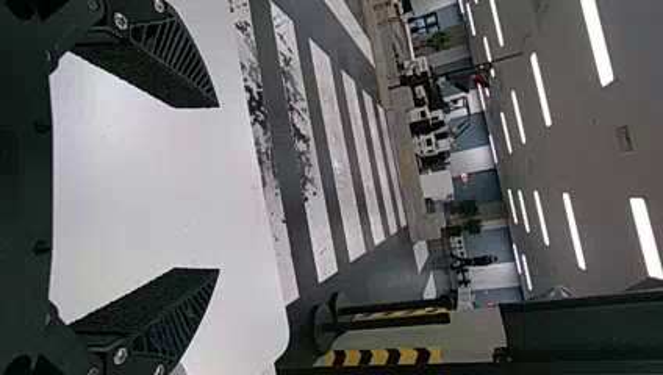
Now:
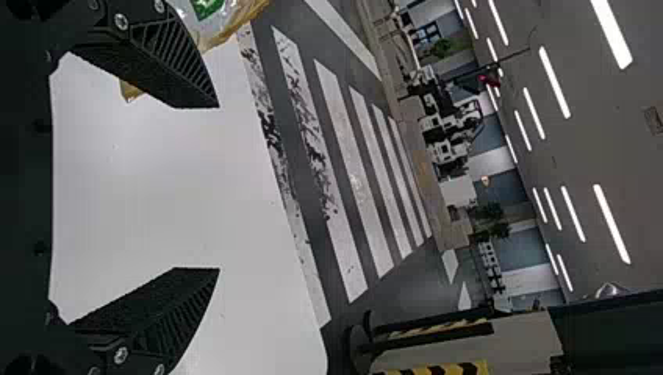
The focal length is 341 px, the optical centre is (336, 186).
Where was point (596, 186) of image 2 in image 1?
[565, 194]
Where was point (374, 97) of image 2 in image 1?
[365, 83]
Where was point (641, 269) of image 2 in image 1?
[594, 275]
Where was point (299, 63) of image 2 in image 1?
[293, 41]
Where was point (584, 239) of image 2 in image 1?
[547, 243]
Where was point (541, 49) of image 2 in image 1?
[533, 55]
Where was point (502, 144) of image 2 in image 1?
[485, 143]
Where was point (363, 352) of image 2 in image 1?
[326, 330]
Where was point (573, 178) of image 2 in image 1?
[546, 185]
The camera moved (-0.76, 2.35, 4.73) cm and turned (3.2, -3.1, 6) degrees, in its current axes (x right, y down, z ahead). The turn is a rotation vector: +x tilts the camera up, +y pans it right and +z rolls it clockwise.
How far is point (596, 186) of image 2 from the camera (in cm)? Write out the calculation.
Match in image 1: (565, 194)
Lens distortion: small
Without the rotation = (565, 194) rotated by (-3.2, 3.1, -6) degrees = (594, 188)
Parallax in x = 594 - 596 = -2 px, too small to triangulate
Depth by eye: about 519.8 cm
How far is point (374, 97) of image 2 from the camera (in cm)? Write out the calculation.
Match in image 1: (365, 83)
Lens distortion: small
Without the rotation = (365, 83) rotated by (-3.2, 3.1, -6) degrees = (373, 100)
Parallax in y = 100 - 97 = 3 px, too small to triangulate
Depth by eye: about 550.8 cm
